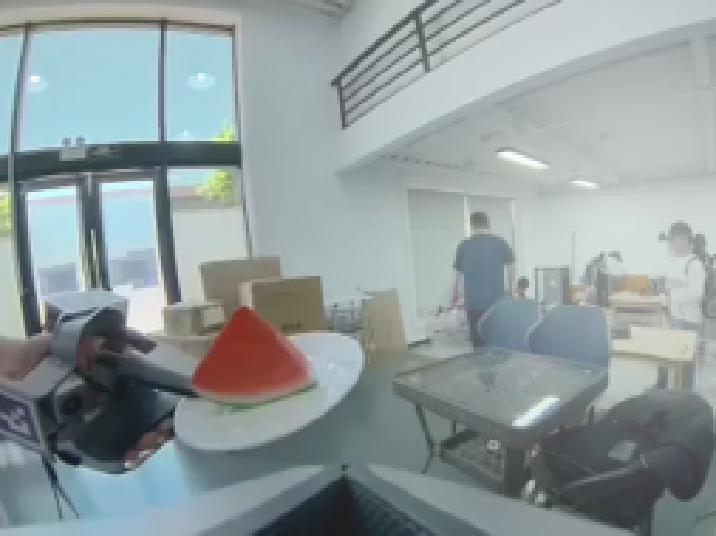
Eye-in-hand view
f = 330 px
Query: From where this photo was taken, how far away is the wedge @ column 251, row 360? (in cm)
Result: 22.8cm
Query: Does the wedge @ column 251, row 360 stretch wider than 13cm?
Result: no
